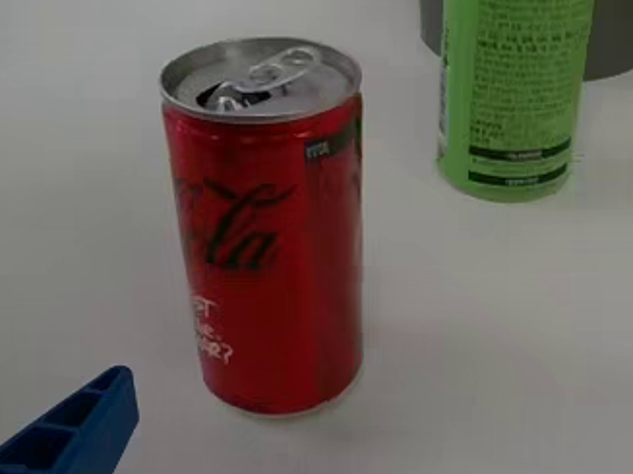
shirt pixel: Not in this picture
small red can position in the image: (264, 252)
